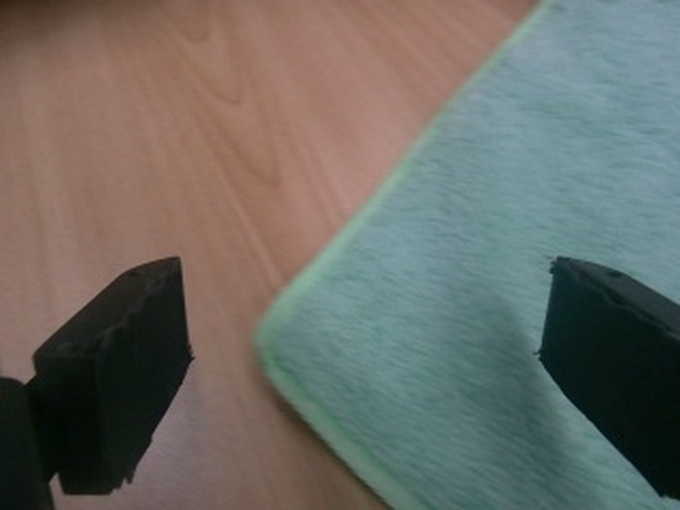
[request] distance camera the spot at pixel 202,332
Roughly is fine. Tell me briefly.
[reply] It's roughly 13 cm from the lens.
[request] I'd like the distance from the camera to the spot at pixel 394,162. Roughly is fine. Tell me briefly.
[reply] Its depth is about 15 cm.
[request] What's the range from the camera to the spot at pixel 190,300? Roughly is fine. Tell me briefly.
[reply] Its depth is about 14 cm.
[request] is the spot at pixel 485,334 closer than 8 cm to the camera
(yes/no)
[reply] no
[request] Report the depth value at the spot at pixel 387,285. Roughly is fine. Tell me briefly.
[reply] Depth: 13 cm.
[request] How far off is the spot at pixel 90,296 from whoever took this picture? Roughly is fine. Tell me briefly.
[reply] About 14 cm.
